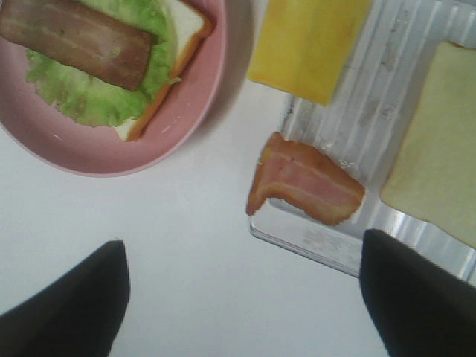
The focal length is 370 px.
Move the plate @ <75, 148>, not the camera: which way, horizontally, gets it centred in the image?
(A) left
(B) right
(B) right
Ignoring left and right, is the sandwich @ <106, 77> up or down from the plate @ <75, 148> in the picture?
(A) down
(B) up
(B) up
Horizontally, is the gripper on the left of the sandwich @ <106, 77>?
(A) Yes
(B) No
(B) No
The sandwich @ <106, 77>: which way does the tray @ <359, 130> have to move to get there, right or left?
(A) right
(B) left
(B) left
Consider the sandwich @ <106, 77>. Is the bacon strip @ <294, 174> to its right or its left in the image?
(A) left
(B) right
(B) right
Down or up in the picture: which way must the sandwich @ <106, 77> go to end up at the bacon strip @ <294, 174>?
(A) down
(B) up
(A) down
